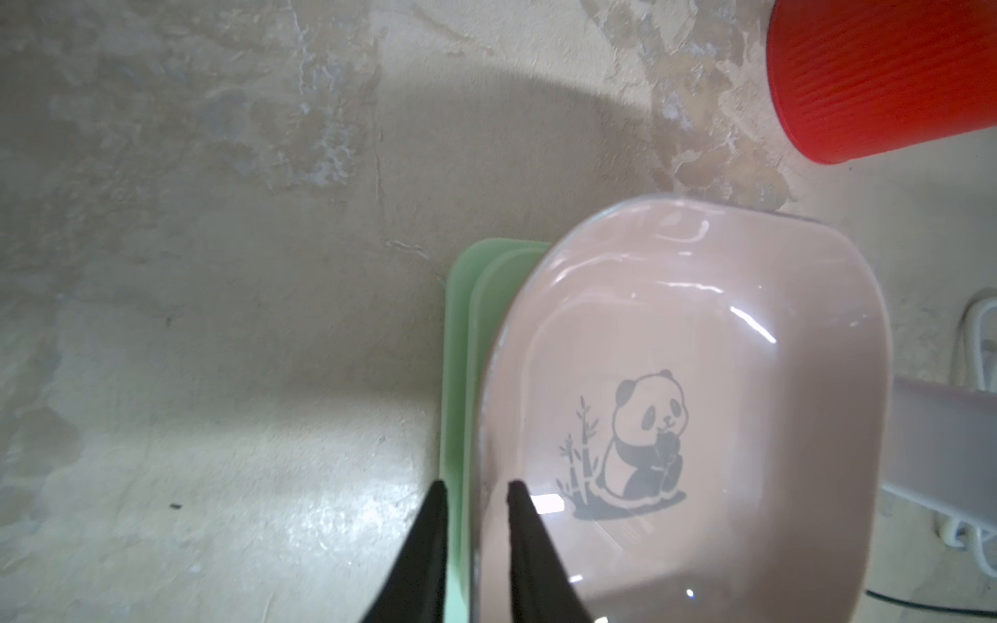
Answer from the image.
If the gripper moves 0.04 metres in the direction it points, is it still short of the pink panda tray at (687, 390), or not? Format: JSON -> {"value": true}
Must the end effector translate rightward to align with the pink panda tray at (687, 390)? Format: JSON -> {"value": true}
